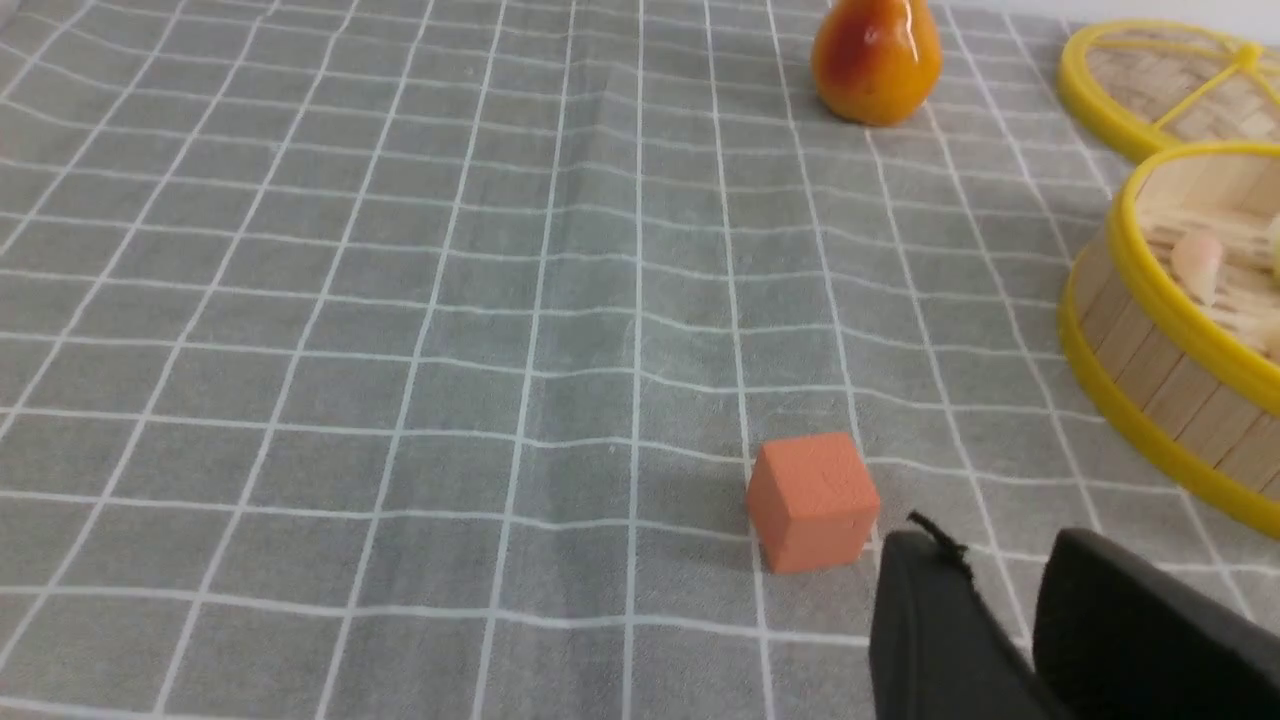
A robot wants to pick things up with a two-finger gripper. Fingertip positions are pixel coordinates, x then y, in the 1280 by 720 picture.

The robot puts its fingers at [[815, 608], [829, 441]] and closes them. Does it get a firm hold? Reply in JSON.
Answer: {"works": true}

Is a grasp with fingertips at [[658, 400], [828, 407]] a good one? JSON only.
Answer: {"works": false, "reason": "misses"}

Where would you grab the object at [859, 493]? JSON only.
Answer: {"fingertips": [[697, 521], [913, 520]]}

